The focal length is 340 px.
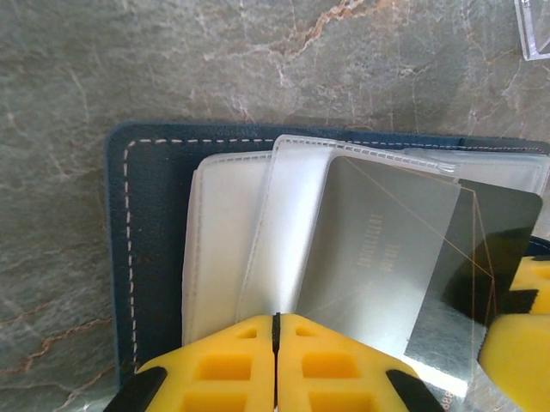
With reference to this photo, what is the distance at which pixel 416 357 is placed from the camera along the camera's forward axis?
9.4 centimetres

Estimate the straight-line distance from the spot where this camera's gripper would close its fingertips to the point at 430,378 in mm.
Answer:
47

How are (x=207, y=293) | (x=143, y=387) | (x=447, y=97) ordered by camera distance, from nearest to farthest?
(x=143, y=387) → (x=207, y=293) → (x=447, y=97)

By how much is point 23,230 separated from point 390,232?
0.080 metres

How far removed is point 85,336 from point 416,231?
3.22 inches

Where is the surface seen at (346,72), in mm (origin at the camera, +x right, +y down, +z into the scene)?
(19, -33, 82)

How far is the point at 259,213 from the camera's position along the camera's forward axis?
0.258 feet

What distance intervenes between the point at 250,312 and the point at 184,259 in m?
0.024

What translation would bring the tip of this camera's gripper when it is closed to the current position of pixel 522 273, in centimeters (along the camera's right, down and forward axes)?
(7.4, -1.5, 0.6)

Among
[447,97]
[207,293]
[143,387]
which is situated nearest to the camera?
[143,387]

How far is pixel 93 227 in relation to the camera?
67 mm

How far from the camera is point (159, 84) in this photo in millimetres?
64

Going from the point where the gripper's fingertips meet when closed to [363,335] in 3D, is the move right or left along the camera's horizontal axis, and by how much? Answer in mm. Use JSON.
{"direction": "right", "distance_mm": 24}

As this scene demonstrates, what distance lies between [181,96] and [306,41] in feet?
0.101

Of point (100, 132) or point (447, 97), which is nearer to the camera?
point (100, 132)

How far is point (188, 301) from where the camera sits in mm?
77

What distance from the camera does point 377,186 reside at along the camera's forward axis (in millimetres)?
84

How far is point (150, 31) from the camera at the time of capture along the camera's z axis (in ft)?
0.197

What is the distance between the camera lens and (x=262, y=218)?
3.12 inches

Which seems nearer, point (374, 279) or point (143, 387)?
point (143, 387)

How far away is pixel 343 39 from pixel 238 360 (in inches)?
2.99

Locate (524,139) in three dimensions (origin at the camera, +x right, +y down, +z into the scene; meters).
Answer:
(0.099, -0.026, 0.131)

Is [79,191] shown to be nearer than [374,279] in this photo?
Yes

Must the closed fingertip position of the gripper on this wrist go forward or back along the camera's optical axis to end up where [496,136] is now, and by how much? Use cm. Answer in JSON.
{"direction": "forward", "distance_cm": 2.8}

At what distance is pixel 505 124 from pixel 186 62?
0.116 m

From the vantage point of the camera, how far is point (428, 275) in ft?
0.289

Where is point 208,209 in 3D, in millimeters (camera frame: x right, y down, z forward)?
(-13, 1, 73)
